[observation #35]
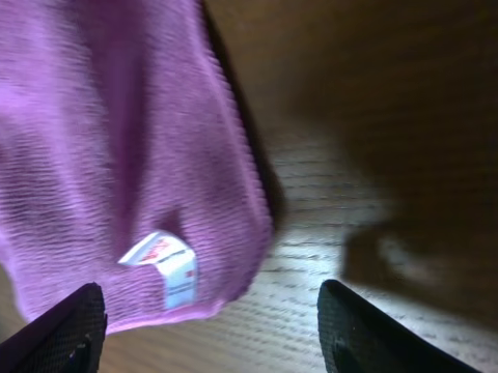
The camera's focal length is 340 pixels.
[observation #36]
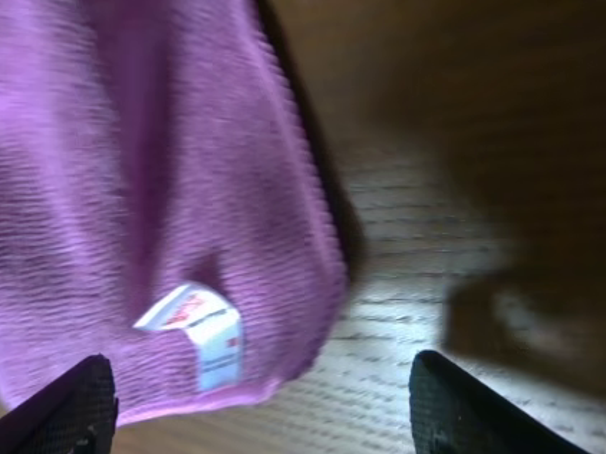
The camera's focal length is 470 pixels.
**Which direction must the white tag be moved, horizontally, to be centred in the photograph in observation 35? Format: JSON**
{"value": "right"}

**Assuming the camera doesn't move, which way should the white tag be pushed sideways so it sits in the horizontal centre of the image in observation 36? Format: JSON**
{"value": "right"}

